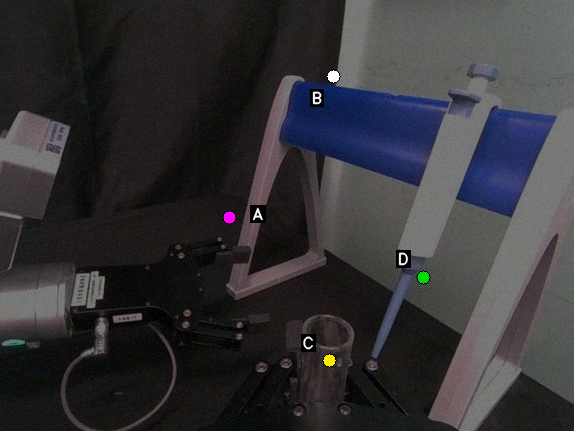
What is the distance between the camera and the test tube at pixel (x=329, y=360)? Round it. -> 0.12 m
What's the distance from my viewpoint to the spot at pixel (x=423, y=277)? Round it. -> 0.81 m
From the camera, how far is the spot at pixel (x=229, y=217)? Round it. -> 0.69 m
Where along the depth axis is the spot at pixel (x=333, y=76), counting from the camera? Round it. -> 0.79 m
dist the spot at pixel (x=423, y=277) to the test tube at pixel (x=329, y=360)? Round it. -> 0.75 m
